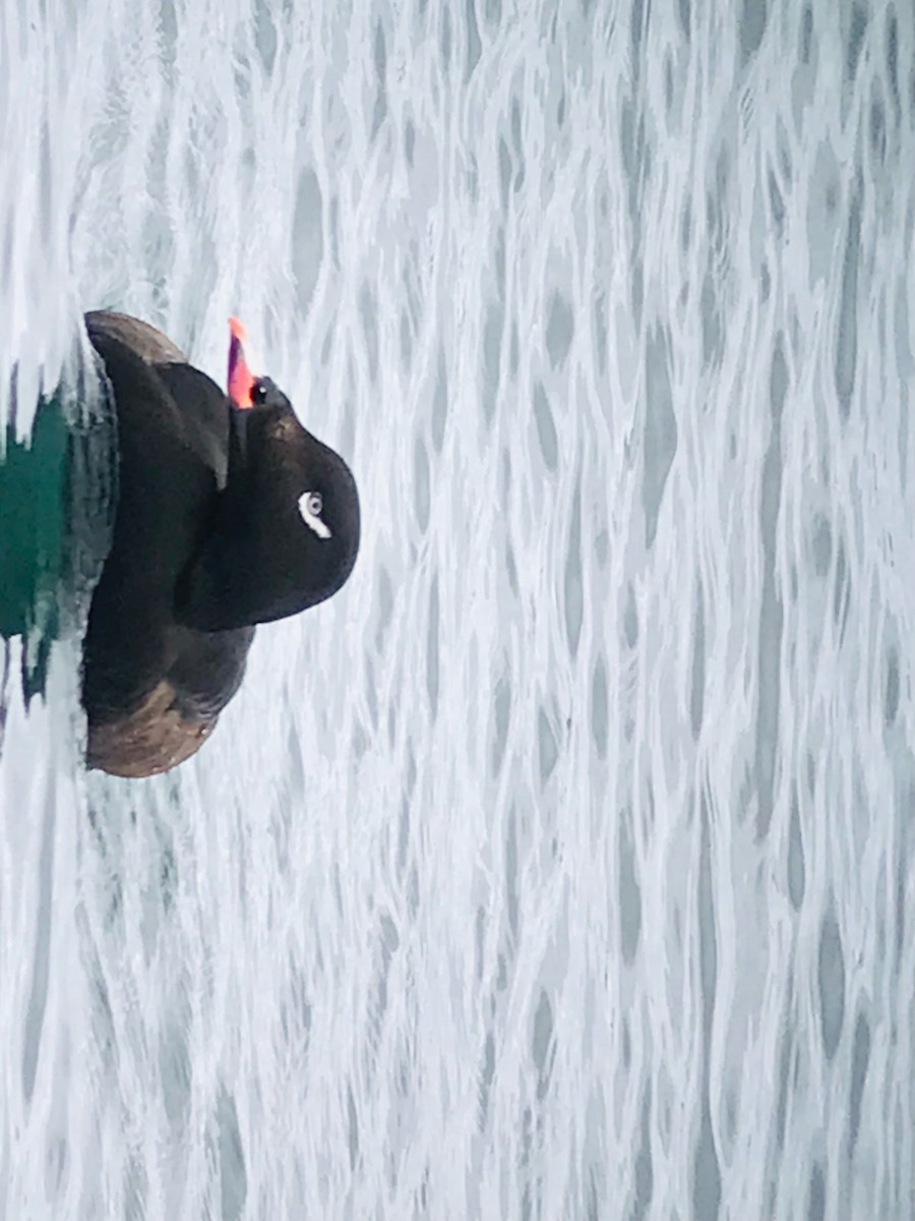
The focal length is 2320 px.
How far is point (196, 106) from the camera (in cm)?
123.9
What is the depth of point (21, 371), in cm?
108.2
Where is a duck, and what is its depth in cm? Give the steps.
Pixel: (201, 541)
Endpoints: (161, 771), (234, 317)
Size in pixels = √((234 - 161)² + (771 - 317)²) = 460 px
Actual size ≈ 22.0 cm
Depth = focal length · actual size / size in pixels = 2320 · 22.0 / 460 = 111.0 cm
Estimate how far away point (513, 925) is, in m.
1.44
